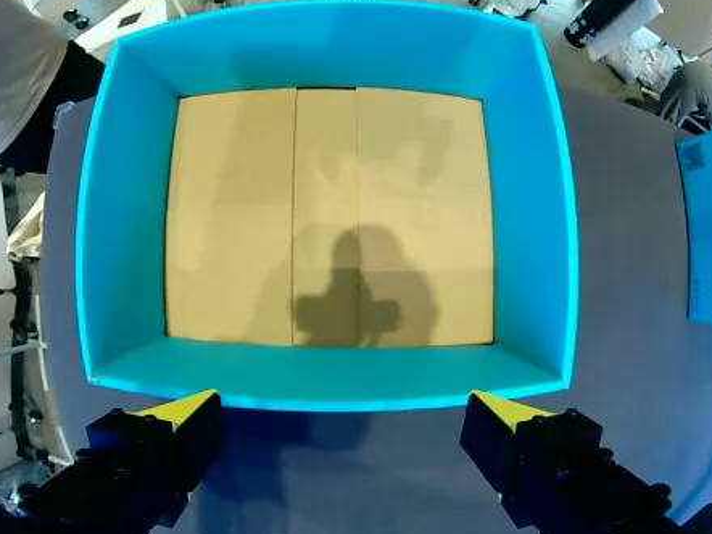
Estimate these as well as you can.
Query: How far do you reckon the point at (x=118, y=68) is from the point at (x=476, y=304)?
(A) 0.617 meters (B) 0.418 meters (C) 0.283 meters
Result: B
Query: Is the point at (x=327, y=371) more than 0.4 meters from where the picture was taken?
(A) Yes (B) No
Result: B
Query: How much extra distance from the camera does the point at (x=476, y=304) have compared with the point at (x=413, y=371)?
(A) 0.055 meters (B) 0.084 meters
Result: B
